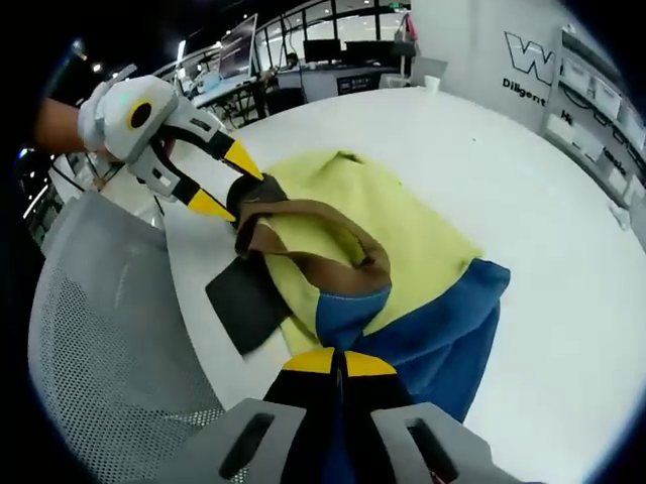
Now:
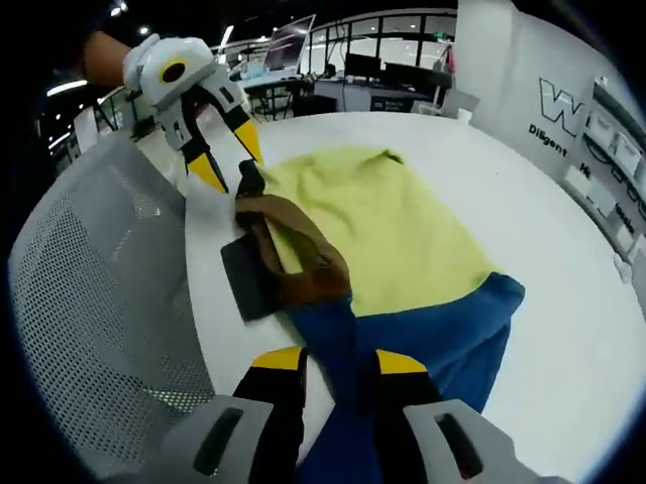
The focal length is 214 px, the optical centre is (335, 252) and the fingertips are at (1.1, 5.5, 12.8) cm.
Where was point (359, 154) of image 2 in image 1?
[314, 162]
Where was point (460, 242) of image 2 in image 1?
[438, 231]
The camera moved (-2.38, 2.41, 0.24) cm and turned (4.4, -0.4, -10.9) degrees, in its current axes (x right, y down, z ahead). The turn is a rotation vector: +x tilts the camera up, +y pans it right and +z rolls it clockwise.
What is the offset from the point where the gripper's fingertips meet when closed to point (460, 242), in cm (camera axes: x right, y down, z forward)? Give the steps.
Match in image 1: (438, 231)
Lens distortion: noticeable, but triangulation still works here
Corrected for the turn = (438, 231) rotated by (-4.4, 0.4, 10.9) degrees = (440, 267)
Shift in y = 267 - 242 = 25 px
Pixels from centre = 267 - 252 = 15 px
Depth = (focal length * move down - pixels from centre * move ahead) / shift = (214 * 2.41 - 15 * 0.24) / 25 = (515.74 - 3.6) / 25 = 512.14 / 25 = 20.5 cm
Right of the camera: about 13.7 cm
Down from the camera: about -1.1 cm
Offset = (right, down, depth) - fingertips = (13.7, -1.1, 20.5) - (1.1, 5.5, 12.8) = (12.6, -6.6, 7.7) cm
Between the fingers? no
